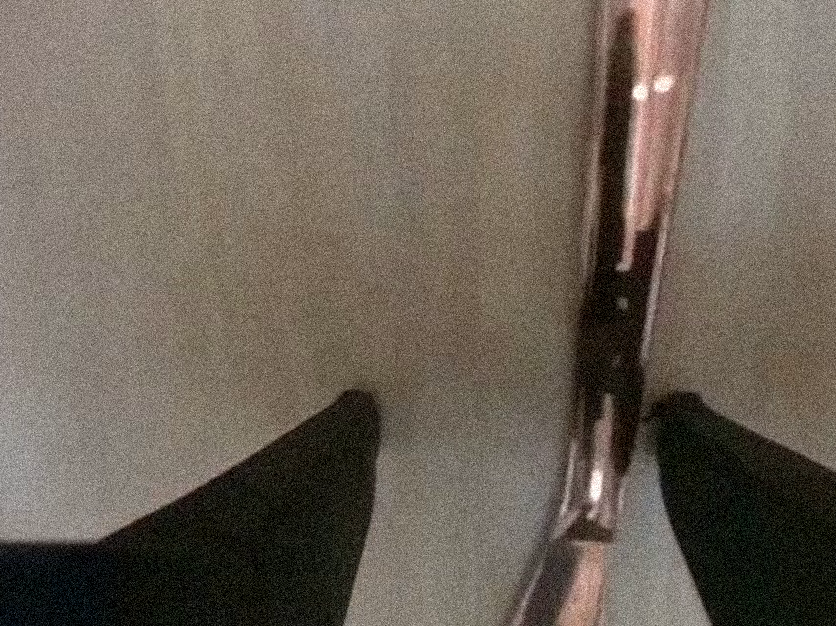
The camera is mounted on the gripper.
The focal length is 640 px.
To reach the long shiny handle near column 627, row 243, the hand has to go right.
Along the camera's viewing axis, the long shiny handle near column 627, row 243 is 8.2 cm out.
